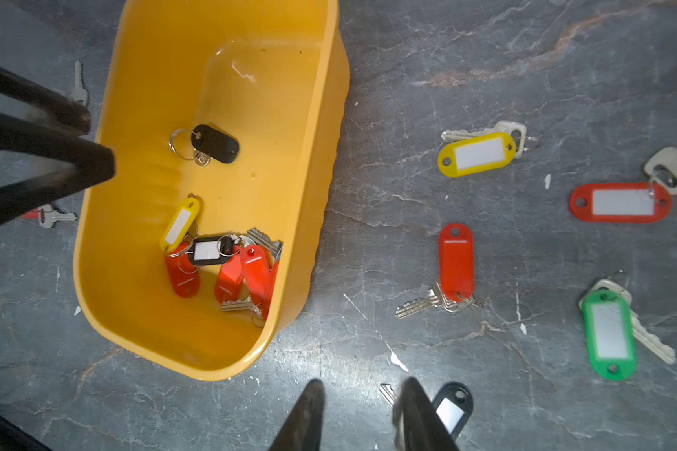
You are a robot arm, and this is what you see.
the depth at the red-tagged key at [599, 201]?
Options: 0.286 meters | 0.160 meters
0.160 meters
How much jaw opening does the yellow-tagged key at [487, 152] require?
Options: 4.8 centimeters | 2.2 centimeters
2.2 centimeters
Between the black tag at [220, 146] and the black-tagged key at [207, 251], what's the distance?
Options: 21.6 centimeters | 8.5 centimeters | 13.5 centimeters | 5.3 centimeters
8.5 centimeters
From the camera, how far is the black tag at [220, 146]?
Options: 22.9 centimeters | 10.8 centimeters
22.9 centimeters
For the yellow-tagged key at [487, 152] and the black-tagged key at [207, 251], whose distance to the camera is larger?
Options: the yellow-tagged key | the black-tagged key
the black-tagged key
